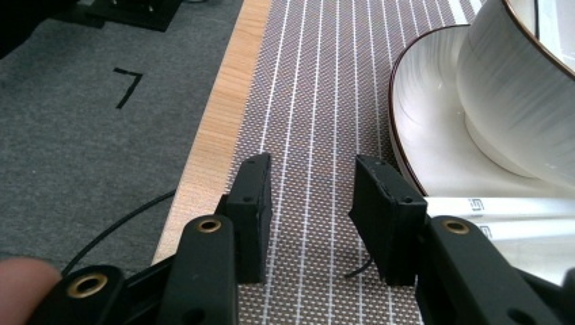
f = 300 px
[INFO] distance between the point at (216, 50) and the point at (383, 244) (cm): 117.6
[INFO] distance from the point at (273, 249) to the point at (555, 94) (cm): 11.7
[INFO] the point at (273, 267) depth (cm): 12.2
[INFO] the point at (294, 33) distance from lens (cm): 20.3
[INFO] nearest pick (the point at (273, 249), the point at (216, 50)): point at (273, 249)
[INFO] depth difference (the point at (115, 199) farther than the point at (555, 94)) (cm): 68.7
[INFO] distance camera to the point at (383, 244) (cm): 8.0
